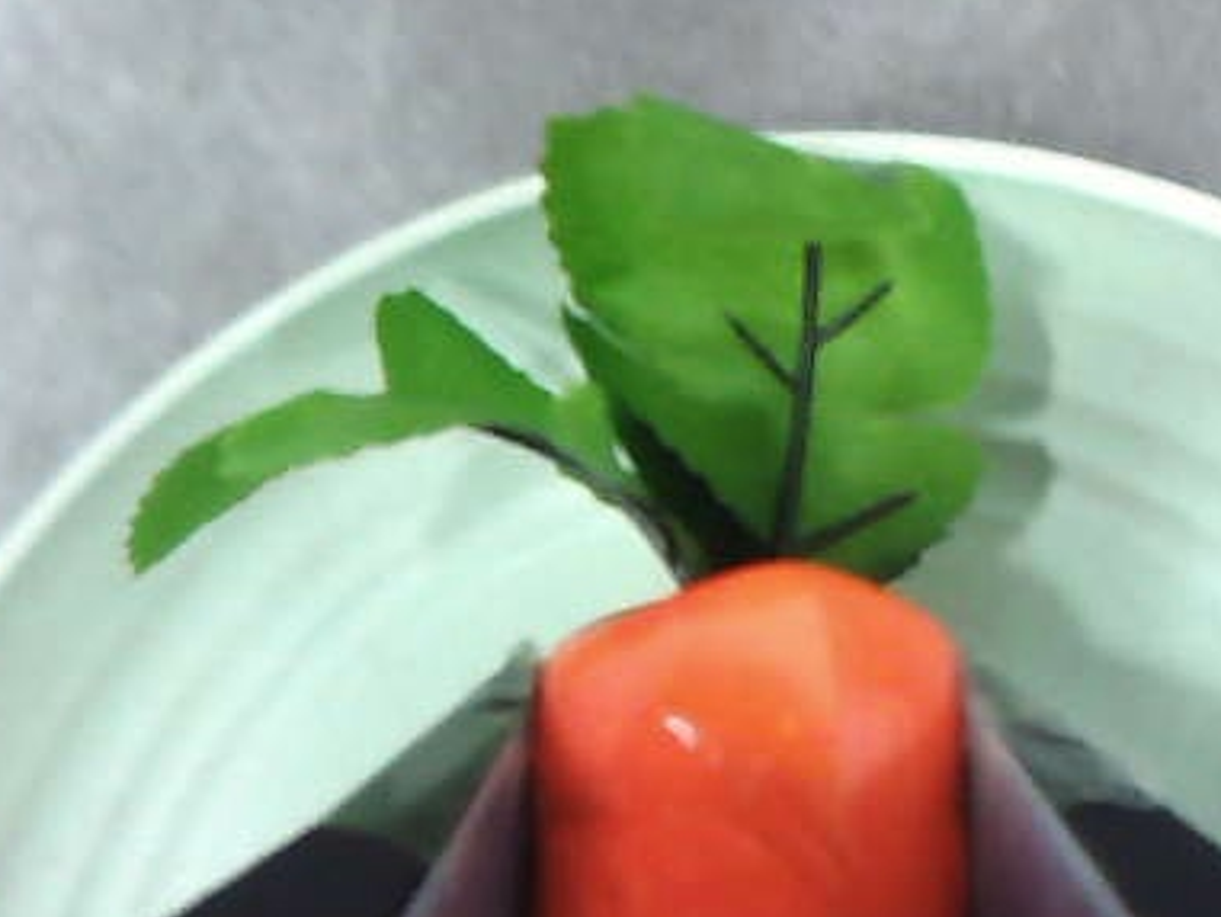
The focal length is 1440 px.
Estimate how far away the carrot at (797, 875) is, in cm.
11.1
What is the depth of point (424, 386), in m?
0.136
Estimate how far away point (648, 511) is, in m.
0.135
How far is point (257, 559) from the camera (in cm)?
18.1
